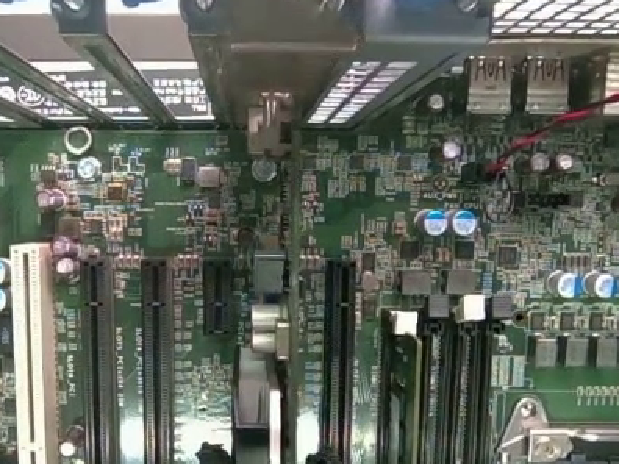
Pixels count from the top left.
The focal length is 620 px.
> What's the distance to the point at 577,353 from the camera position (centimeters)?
Roughly 21.5 cm.
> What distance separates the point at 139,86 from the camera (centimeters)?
Roughly 14.4 cm.
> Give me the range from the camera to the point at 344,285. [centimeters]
Roughly 20.7 cm.
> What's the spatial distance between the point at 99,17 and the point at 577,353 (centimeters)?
Roughly 18.6 cm.
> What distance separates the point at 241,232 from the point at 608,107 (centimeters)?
Roughly 11.5 cm.
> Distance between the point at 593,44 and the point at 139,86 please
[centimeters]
Roughly 12.5 cm.
